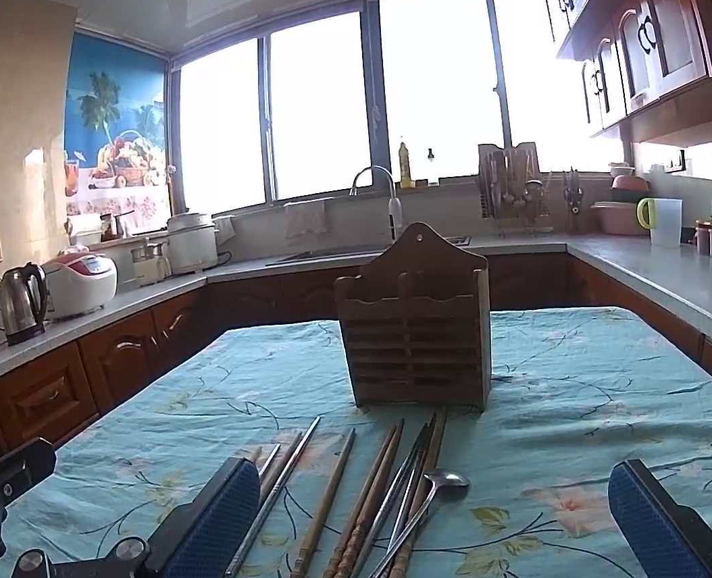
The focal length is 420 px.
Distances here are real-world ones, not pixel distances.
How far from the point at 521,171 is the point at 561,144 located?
0.467 meters

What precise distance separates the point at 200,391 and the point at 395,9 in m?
2.296

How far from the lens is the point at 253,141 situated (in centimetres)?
233.7

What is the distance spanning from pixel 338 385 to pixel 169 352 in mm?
1174

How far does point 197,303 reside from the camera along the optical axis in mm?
1650

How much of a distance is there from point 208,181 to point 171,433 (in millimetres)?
2320

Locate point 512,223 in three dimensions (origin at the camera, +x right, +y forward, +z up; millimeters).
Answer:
(670, 1715, 297)

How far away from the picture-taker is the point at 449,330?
385mm

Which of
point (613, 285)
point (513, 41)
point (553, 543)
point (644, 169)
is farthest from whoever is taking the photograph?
point (513, 41)

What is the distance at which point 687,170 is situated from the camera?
3.914ft

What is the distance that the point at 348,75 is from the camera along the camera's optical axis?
2.135 metres

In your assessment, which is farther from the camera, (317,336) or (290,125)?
(290,125)

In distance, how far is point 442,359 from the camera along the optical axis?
0.395 m

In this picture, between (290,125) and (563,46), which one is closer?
(563,46)

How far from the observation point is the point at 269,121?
2295mm

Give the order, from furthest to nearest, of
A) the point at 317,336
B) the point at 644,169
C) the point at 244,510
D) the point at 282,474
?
1. the point at 644,169
2. the point at 317,336
3. the point at 282,474
4. the point at 244,510

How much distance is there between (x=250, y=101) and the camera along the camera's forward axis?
2305 mm

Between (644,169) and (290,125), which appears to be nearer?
(644,169)

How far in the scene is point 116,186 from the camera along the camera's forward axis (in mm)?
1998

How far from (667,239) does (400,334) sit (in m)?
1.173

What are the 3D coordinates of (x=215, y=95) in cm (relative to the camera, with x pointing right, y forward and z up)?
(-93.4, 235.8, 123.8)

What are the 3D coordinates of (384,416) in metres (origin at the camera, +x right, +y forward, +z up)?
(0.026, 0.406, -0.129)

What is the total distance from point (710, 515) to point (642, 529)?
20.8cm
